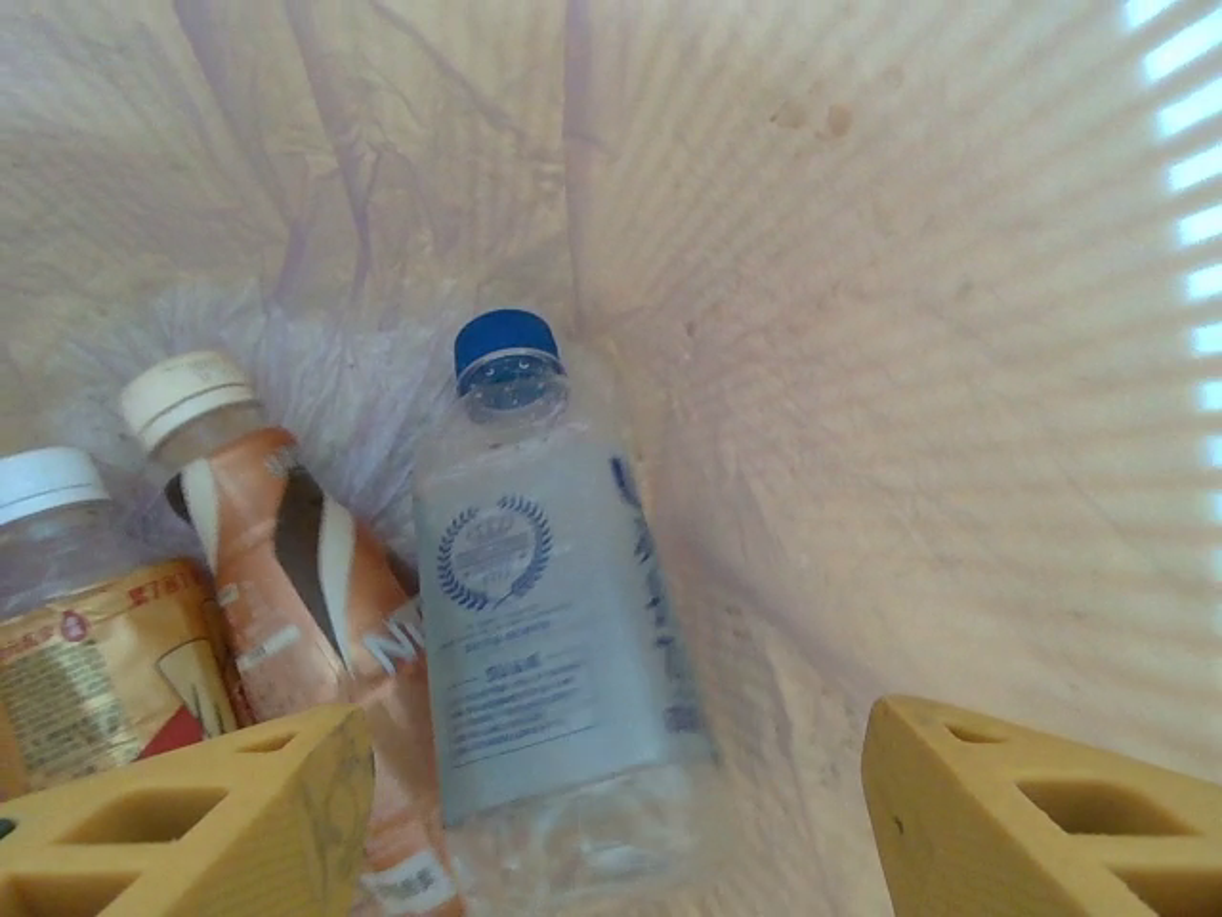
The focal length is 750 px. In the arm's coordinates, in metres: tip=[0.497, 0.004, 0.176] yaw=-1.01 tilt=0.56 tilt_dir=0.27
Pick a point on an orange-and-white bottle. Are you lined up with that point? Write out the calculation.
Orange-and-white bottle: pixel (270, 554)
Spot straight below the gripper: (571, 666)
Error right in the image ≈ -0.070 m
Error up in the image ≈ 0.020 m
Image right, in the arm's axes = (cos(yaw), sin(yaw)) = (cos(-1.01), sin(-1.01)) = (0.532, -0.847)
Image up, in the arm's axes = (-sin(yaw), cos(yaw)) = (0.847, 0.532)
Move = error right * image right + error up * image up = -0.070 * (0.532, -0.847) + 0.020 * (0.847, 0.532) = (-0.020, 0.070) m
New position = tip + move = (0.497, 0.004) + (-0.020, 0.070) = (0.477, 0.074) m
Length of the move = sqrt((-0.020)^2 + 0.070^2) = 0.073 m
Lined up (within 0.02 m)? 0.073 >= 0.02, so no
